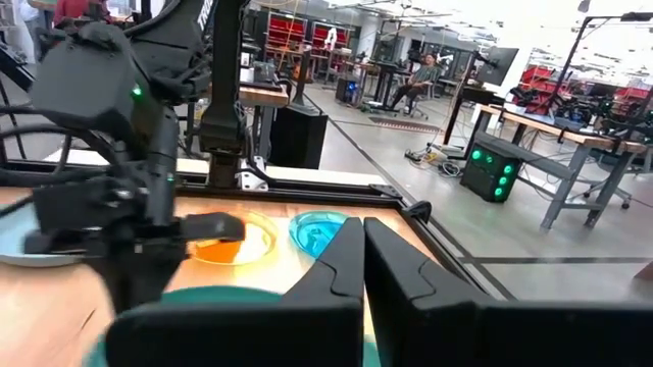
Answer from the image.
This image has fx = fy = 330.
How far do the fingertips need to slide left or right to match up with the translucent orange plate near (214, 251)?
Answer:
left by 16.7 cm
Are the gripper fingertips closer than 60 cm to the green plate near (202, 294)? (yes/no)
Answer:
yes
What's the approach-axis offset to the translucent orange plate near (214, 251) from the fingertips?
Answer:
30.2 cm
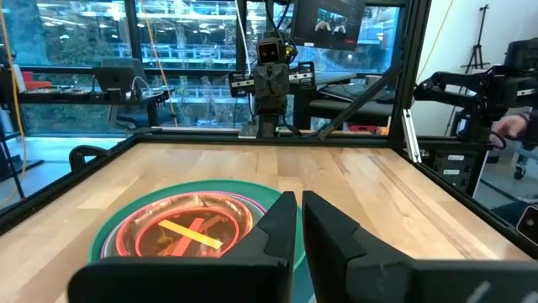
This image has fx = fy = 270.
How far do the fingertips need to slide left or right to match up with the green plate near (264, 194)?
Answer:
left by 2.2 cm
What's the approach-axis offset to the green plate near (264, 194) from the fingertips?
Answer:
28.7 cm
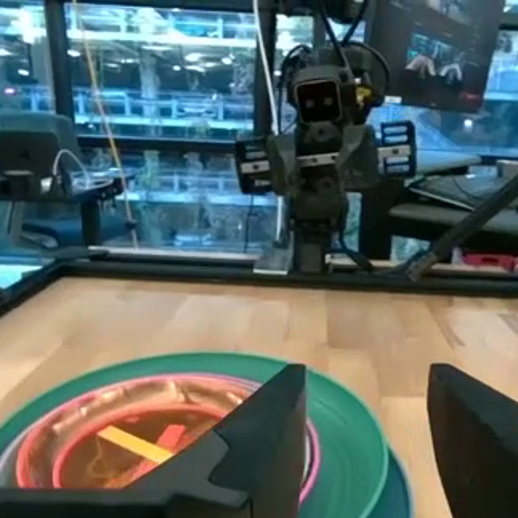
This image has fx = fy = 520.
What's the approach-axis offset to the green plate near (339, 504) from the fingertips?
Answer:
15.7 cm
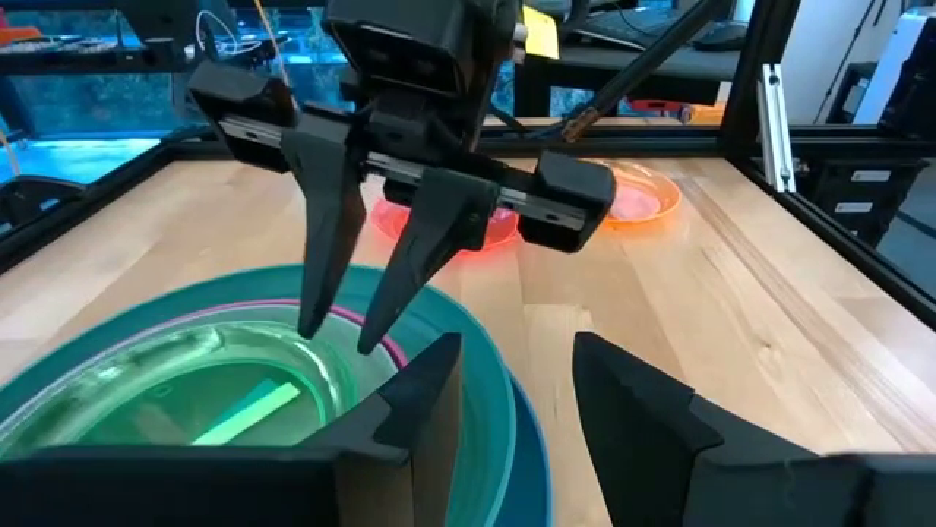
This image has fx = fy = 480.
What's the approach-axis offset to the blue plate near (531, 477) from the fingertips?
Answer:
8.2 cm
